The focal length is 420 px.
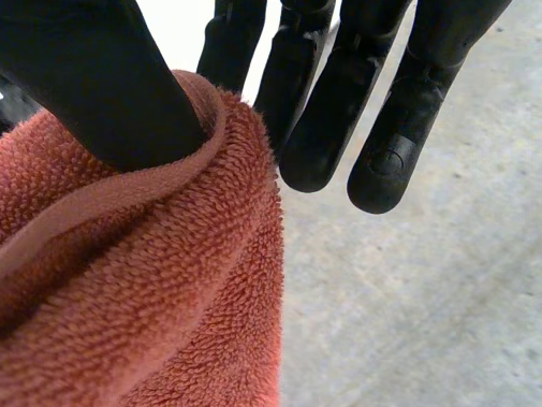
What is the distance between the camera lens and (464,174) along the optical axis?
2.279 feet

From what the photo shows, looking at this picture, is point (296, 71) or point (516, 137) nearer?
point (296, 71)

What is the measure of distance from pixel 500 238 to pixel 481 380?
0.201 m

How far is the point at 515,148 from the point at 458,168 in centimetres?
8.4

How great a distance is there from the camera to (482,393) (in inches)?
22.64

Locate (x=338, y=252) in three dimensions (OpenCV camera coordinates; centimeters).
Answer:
(11.6, 8.6, 74.4)

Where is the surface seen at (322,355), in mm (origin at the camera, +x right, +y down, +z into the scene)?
(83, 246, 689)

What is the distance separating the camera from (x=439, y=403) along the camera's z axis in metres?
0.593

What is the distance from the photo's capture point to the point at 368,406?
631 millimetres

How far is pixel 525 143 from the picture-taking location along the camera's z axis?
0.670 m

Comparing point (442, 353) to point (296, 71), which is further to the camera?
point (442, 353)

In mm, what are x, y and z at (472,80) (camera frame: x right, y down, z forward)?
(349, -214, 749)

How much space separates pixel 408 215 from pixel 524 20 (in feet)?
1.297

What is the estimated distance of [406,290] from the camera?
2.194ft

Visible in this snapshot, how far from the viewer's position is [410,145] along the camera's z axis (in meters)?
0.119

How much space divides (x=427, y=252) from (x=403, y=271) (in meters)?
0.047

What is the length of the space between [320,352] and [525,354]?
0.933 ft

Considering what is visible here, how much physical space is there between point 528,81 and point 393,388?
532 mm

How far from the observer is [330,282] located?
73.0cm

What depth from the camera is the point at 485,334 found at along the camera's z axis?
1.966ft

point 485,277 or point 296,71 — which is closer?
point 296,71
